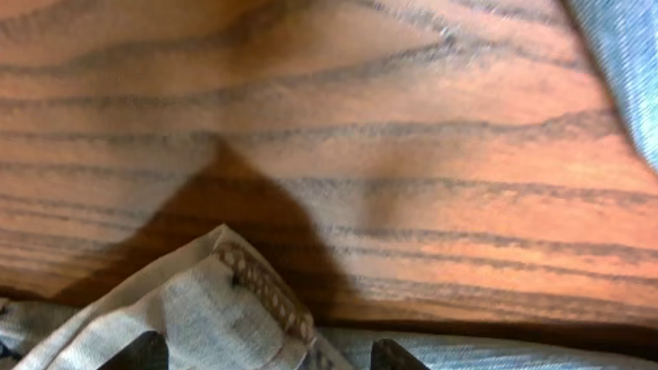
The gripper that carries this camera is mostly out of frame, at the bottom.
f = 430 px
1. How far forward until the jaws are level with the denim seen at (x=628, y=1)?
15 mm.
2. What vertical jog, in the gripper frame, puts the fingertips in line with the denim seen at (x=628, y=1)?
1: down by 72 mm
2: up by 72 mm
2: up by 72 mm
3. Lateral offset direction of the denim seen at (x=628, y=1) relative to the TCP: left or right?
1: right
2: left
1: right
